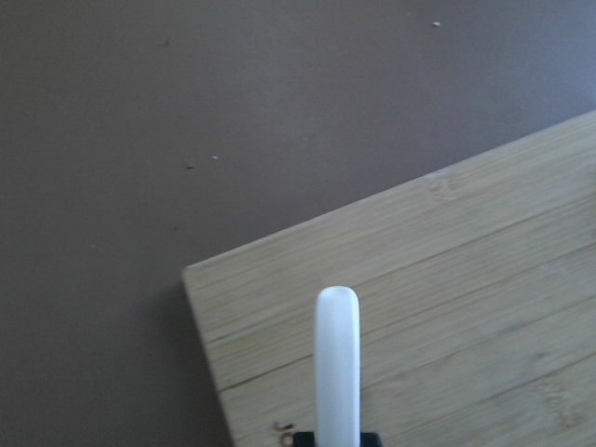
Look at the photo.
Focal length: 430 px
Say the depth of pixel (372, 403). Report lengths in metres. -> 0.196 metres
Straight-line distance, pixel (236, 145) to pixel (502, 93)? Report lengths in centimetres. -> 16.4 centimetres
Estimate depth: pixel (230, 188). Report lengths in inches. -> 10.1 inches
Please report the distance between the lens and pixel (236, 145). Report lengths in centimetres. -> 26.4 centimetres
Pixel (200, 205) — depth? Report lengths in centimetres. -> 25.4 centimetres
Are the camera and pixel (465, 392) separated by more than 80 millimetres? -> Yep
